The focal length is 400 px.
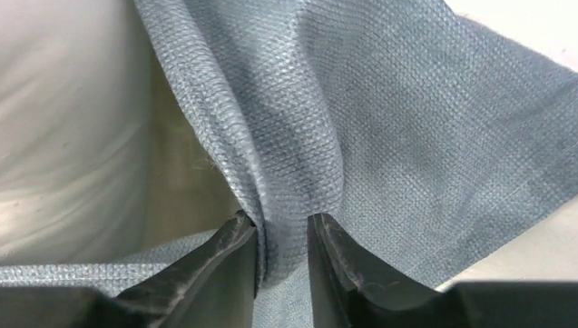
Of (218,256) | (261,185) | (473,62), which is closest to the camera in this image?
(218,256)

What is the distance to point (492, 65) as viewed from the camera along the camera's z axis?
0.213m

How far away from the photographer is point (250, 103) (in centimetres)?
16.9

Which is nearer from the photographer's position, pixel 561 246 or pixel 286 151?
pixel 286 151

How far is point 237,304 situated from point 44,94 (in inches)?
4.78

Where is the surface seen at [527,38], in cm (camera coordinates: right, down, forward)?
(13.8, -7.2, 22.9)

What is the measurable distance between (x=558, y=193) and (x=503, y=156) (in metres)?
0.037

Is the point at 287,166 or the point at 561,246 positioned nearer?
the point at 287,166

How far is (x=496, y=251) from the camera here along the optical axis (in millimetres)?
247

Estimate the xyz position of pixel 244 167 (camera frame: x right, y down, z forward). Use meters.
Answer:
(-0.015, 0.001, 0.144)

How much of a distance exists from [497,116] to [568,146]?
4.3cm

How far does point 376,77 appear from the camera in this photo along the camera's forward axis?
22.6 centimetres

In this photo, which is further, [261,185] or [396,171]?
[396,171]

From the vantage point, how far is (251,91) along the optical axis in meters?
0.171

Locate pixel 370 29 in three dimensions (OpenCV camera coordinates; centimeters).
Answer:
(4.4, -7.2, 21.6)

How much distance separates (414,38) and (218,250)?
169 millimetres

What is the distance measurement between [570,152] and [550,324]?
22.8 centimetres

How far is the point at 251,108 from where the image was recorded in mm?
168

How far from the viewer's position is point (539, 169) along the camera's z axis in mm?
224

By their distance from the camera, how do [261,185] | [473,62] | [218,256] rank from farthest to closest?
[473,62] > [261,185] > [218,256]

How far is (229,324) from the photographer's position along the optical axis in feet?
0.295

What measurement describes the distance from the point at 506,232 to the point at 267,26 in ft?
0.591

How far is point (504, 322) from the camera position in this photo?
35mm
